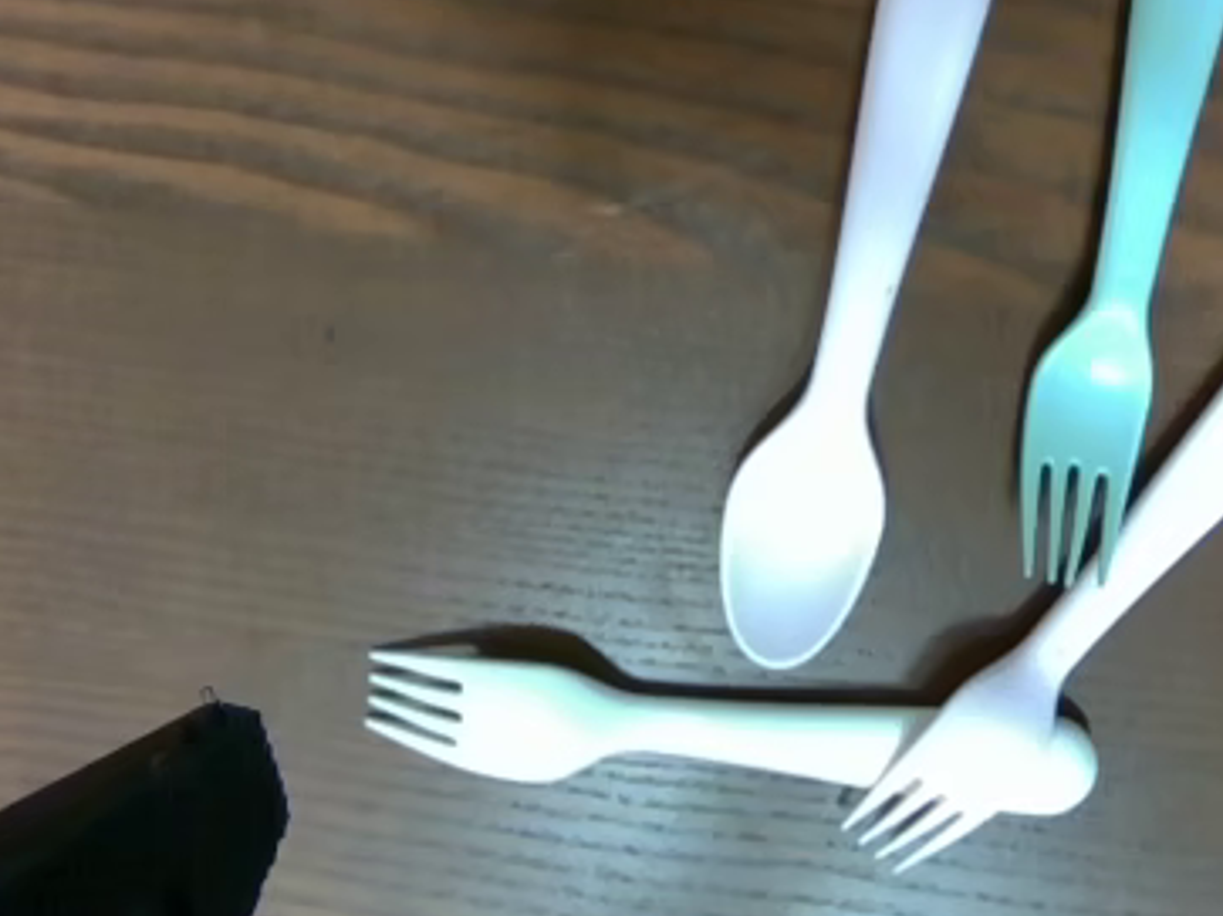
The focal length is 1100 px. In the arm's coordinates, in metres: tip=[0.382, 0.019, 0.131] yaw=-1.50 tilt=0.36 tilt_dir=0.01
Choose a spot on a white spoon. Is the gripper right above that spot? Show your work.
White spoon: at (809, 491)
Going straight down, the gripper lands at: (756, 479)
Offset right in the image ≈ 0.012 m
Offset up in the image ≈ -0.003 m
Image right, in the arm's axes = (cos(yaw), sin(yaw)) = (cos(-1.50), sin(-1.50)) = (0.071, -0.997)
Image up, in the arm's axes = (-sin(yaw), cos(yaw)) = (0.997, 0.071)
Move = offset right × image right + offset up × image up = 0.012 × (0.071, -0.997) + (-0.003) × (0.997, 0.071) = (-0.002, -0.012) m
Goal = tip + move = (0.382, 0.019) + (-0.002, -0.012) = (0.380, 0.007) m
Length of the move = √((-0.002)² + (-0.012)²) = 0.012 m
Lined up (within 0.02 m)? 0.012 < 0.02, so yes
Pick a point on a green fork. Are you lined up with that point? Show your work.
Green fork: at (1086, 410)
Going straight down, the gripper lands at: (756, 479)
Offset right in the image ≈ 0.069 m
Offset up in the image ≈ 0.014 m
Image right, in the arm's axes = (cos(yaw), sin(yaw)) = (cos(-1.50), sin(-1.50)) = (0.071, -0.997)
Image up, in the arm's axes = (-sin(yaw), cos(yaw)) = (0.997, 0.071)
Move = offset right × image right + offset up × image up = 0.069 × (0.071, -0.997) + 0.014 × (0.997, 0.071) = (0.019, -0.068) m
Goal = tip + move = (0.382, 0.019) + (0.019, -0.068) = (0.401, -0.049) m
Length of the move = √(0.019² + (-0.068)²) = 0.071 m
Lined up (within 0.02 m)? 0.071 ≥ 0.02, so no
